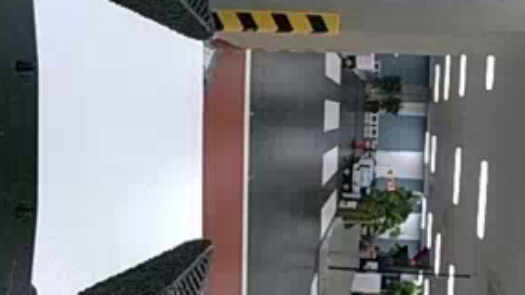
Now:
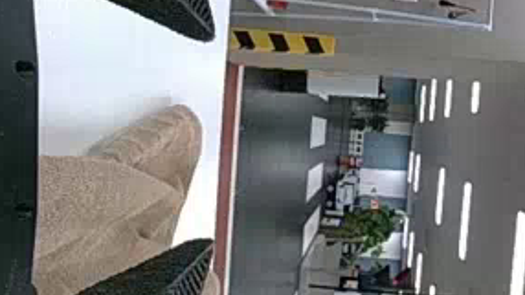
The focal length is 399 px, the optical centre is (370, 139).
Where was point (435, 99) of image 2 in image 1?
[450, 77]
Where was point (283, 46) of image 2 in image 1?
[287, 26]
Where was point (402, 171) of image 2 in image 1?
[419, 152]
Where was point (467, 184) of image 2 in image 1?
[483, 162]
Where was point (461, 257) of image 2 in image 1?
[480, 236]
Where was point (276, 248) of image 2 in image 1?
[292, 232]
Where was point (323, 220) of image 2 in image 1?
[341, 203]
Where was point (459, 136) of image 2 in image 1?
[475, 114]
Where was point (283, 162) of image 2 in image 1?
[297, 147]
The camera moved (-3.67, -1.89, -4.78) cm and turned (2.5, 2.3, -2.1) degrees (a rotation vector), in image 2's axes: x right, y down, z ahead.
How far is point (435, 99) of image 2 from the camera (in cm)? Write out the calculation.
In image 1: (450, 77)
Lens distortion: small
Corrected for the turn = (450, 77) rotated by (-2.5, -2.3, 2.1) degrees = (435, 98)
Shift in y = 98 - 99 = -1 px, too small to triangulate
Depth ≈ 936.8 cm
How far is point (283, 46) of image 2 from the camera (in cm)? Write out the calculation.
In image 1: (287, 26)
Lens distortion: small
Corrected for the turn = (287, 26) rotated by (-2.5, -2.3, 2.1) degrees = (275, 40)
Shift in x = 275 - 283 = -8 px, too small to triangulate
Depth ≈ 215.7 cm
